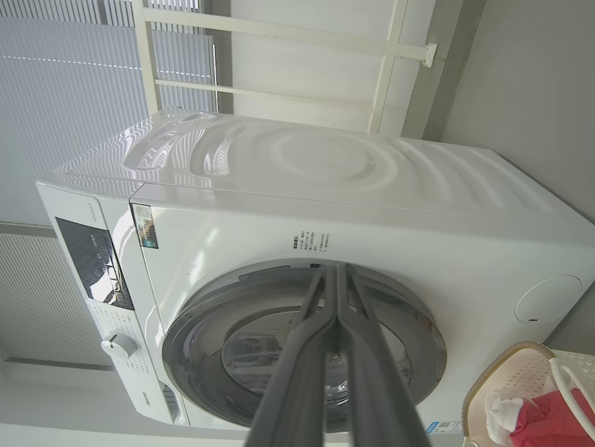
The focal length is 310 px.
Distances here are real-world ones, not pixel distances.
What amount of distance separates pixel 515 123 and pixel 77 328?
2.67 meters

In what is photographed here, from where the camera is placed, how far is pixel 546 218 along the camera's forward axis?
46.1cm

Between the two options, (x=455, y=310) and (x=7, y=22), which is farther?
(x=7, y=22)

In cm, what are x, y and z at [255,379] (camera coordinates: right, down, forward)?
(-8.3, 29.7, 56.8)

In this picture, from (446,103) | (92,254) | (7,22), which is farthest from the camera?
(7,22)

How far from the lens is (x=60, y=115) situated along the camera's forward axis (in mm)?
1514

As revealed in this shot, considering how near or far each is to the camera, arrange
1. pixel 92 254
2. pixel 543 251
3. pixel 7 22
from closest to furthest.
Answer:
pixel 543 251, pixel 92 254, pixel 7 22

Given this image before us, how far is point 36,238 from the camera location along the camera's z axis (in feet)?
5.91

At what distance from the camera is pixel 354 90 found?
1263mm

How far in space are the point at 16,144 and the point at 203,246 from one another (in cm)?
170.5

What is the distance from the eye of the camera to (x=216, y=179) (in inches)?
19.18

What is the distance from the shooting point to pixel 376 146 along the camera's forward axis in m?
0.69

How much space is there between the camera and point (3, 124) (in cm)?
149.9

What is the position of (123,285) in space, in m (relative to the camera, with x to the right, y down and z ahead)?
(-0.277, 0.099, 0.501)

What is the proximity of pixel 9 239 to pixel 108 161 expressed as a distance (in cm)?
184.6

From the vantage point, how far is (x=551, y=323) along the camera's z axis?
0.45 meters

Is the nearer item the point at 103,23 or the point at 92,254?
the point at 92,254

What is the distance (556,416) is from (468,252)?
0.27 metres

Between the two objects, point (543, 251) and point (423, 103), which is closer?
point (543, 251)

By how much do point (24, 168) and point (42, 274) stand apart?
2.232 ft

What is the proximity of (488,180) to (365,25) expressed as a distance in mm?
884

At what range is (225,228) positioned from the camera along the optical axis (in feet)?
1.36

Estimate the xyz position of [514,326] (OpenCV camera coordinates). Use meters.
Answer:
(0.359, 0.170, 0.457)
